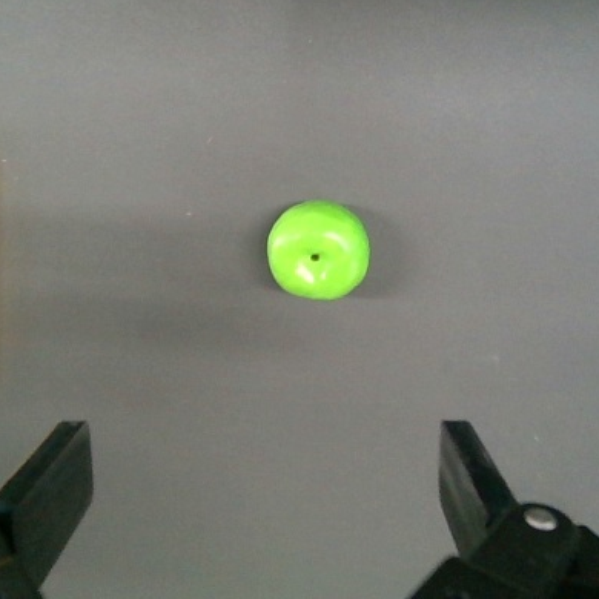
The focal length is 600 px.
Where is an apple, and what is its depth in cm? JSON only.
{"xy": [317, 238], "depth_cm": 42.8}
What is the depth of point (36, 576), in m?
0.121
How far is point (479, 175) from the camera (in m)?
0.482
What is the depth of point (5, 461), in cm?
57.1
